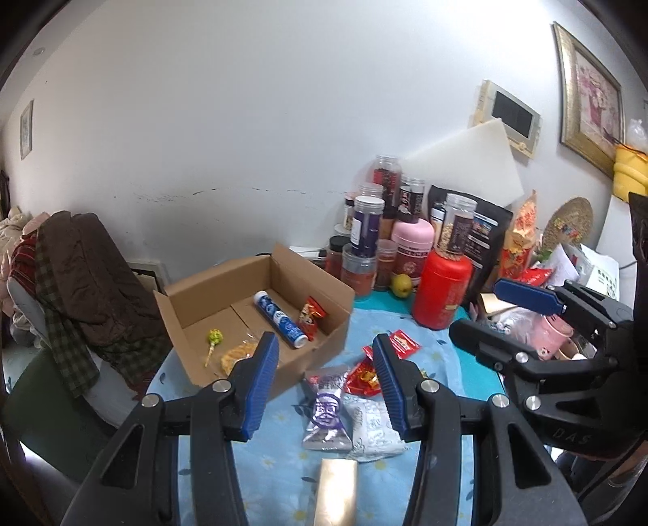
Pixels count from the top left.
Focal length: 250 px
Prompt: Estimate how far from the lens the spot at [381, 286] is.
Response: ~59.6 cm.

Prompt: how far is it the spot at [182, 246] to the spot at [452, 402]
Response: ~91.4 cm.

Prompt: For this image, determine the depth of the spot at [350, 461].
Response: ~23.0 cm.

